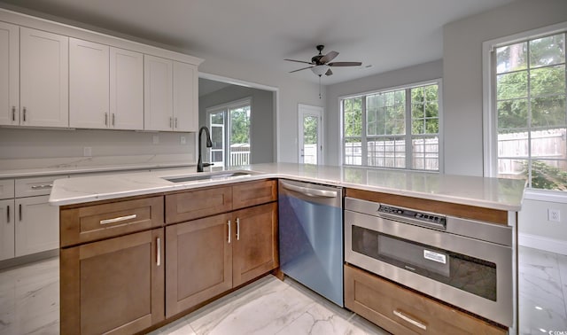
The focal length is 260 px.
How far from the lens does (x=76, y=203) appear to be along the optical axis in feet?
3.86

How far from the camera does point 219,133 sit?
7.19m

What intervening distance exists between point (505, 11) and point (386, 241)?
3171mm

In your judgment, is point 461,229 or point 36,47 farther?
point 36,47

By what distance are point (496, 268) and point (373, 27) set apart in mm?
3160

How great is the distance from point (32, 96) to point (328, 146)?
5.26m

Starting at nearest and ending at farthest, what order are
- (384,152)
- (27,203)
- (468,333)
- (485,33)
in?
(468,333), (27,203), (485,33), (384,152)

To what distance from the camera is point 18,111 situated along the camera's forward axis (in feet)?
8.05

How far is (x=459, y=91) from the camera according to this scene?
10.4ft

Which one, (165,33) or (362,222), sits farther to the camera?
(165,33)

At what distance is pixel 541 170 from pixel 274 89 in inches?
162

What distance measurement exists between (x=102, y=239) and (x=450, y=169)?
144 inches

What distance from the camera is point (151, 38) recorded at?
3523 mm

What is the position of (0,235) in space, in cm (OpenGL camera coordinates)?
(-256, -61, -233)

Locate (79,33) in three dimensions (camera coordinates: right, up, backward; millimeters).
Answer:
(-2166, 1424, -2736)

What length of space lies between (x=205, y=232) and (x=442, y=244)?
1.31m

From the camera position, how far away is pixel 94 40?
9.29ft

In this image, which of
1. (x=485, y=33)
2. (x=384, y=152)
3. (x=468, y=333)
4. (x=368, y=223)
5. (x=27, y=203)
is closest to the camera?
(x=468, y=333)

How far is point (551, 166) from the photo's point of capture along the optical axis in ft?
9.18

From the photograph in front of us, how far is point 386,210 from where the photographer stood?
1415 mm

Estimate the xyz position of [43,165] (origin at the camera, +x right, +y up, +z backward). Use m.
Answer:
(-2.67, 0.02, -2.87)

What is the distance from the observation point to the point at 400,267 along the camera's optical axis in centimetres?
138

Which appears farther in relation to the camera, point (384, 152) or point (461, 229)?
point (384, 152)
